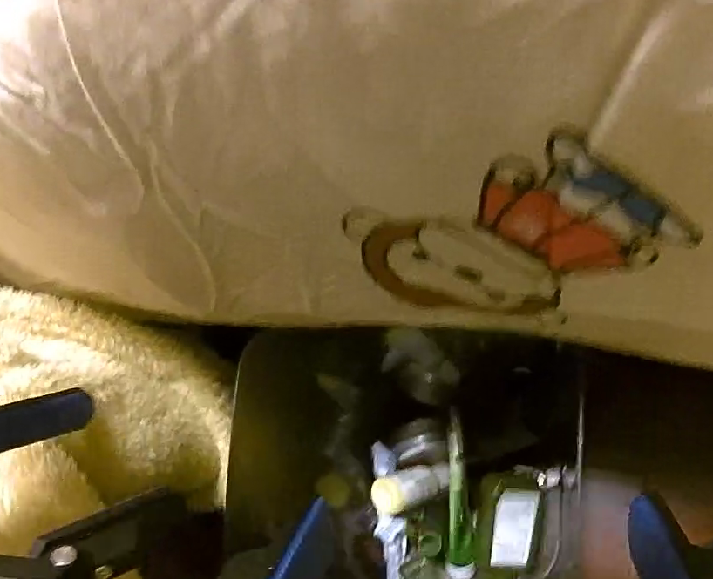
Point to a big cream pillow, then give the depth in inches. Answer 'None' if you can't see it. Answer: 564,57, 3.3 inches
In this picture, how far from the camera is the spot at 256,298? Answer: 9.7 inches
How far does the camera sit from the spot at 498,77? Answer: 3.7 inches
